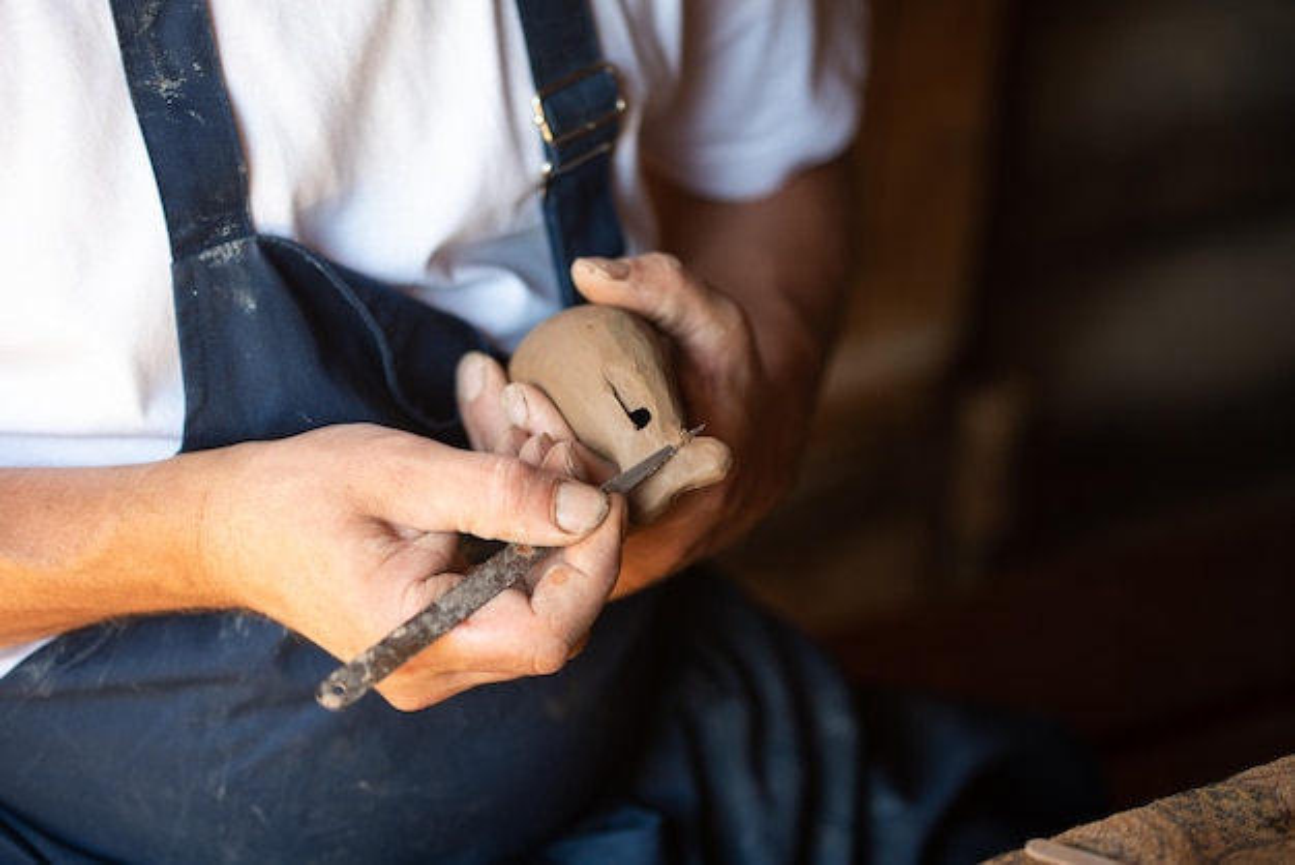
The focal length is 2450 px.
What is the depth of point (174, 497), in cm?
71.7
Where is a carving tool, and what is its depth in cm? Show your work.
Pixel: (460, 601)
Opposite edges: (319, 704), (700, 427)
Size in pixels = sqrt((700 - 319)^2 + (704 - 427)^2) = 471 px
True size: about 12.8 cm
Distance = focal length * true size / size in pixels = 2450 * 12.8 / 471 = 66.6 cm
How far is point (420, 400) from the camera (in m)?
0.786
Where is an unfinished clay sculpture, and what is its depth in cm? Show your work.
Pixel: (619, 398)
Opposite edges: (549, 319), (698, 487)
Size in pixels = sqrt((698 - 549)^2 + (487 - 319)^2) = 225 px
True size: about 6.7 cm
Distance = focal length * true size / size in pixels = 2450 * 6.7 / 225 = 73.0 cm
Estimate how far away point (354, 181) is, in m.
0.758
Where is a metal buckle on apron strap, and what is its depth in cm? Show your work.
Pixel: (578, 118)
Opposite edges: (543, 189), (607, 63)
Size in pixels = sqrt((607 - 543)^2 + (189 - 63)^2) = 141 px
True size: about 4.6 cm
Distance = focal length * true size / size in pixels = 2450 * 4.6 / 141 = 79.9 cm
